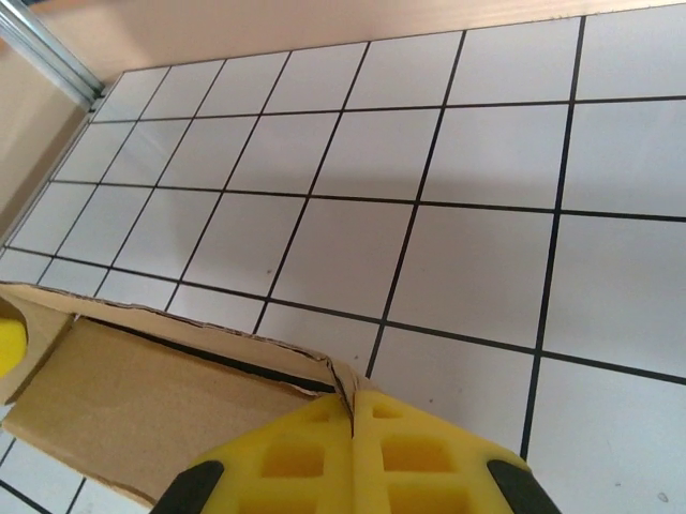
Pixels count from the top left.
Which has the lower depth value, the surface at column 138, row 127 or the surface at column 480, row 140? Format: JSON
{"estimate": "surface at column 480, row 140"}

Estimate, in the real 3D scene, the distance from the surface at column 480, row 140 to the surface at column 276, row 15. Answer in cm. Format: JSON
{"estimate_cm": 28}

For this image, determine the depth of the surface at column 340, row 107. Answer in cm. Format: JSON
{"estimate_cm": 42}

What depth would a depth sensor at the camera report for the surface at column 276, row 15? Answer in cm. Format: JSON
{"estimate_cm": 46}

